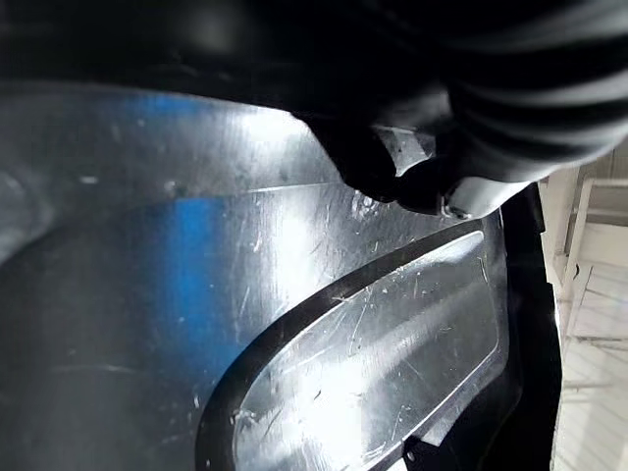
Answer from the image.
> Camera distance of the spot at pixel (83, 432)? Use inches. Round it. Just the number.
3
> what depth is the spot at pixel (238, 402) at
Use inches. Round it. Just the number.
3
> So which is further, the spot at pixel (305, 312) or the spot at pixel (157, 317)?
spot at pixel (305, 312)
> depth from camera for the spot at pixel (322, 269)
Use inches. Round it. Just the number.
4
